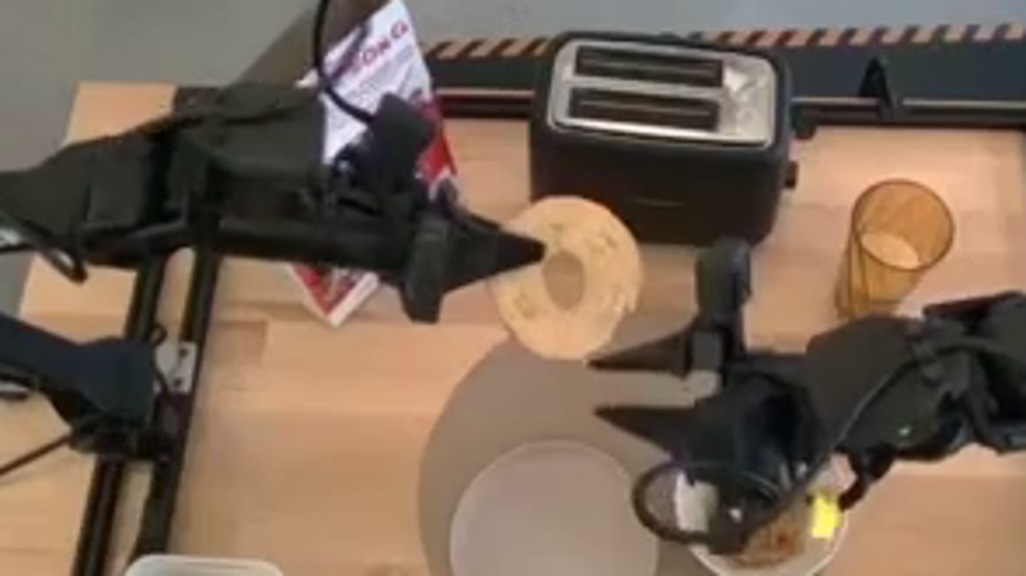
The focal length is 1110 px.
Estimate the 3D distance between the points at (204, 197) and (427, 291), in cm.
13.5
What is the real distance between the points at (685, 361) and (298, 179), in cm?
23.8
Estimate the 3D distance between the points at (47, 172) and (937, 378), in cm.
51.0
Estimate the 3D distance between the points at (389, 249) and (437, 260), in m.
0.070
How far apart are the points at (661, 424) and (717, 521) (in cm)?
6.7
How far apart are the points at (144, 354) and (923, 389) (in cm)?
68.3
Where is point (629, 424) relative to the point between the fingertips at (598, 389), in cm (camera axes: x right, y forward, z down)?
1.9, -1.2, 2.0
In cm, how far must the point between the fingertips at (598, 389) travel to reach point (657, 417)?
4.1
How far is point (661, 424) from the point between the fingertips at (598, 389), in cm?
4.6
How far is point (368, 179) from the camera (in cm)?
66.7
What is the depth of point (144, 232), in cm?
61.9
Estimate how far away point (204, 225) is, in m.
0.658
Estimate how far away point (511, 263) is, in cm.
72.1
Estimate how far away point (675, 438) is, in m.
0.661
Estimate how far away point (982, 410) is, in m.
0.567
